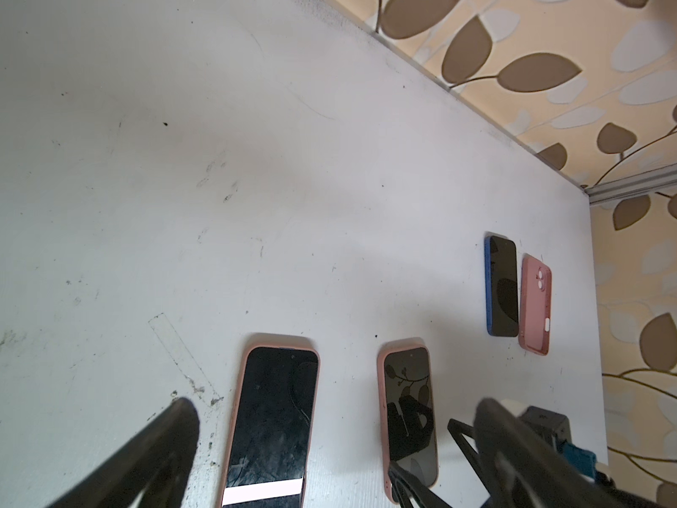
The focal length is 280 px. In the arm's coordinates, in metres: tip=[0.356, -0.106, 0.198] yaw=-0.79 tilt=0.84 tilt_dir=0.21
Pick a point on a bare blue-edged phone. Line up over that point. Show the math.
Bare blue-edged phone: at (502, 286)
Going straight down, the gripper lands at: (226, 359)
Offset right in the image ≈ 0.407 m
Offset up in the image ≈ 0.078 m
Image right, in the arm's axes = (cos(yaw), sin(yaw)) = (cos(-0.79), sin(-0.79)) = (0.704, -0.710)
Image up, in the arm's axes = (-sin(yaw), cos(yaw)) = (0.710, 0.704)
Move = offset right · image right + offset up · image up = 0.407 · (0.704, -0.710) + 0.078 · (0.710, 0.704) = (0.342, -0.234) m
Goal = tip + move = (0.356, -0.106) + (0.342, -0.234) = (0.698, -0.340) m
Distance to move = √(0.342² + (-0.234)²) = 0.414 m
Lined up already (within 0.02 m)? 0.414 ≥ 0.02, so no
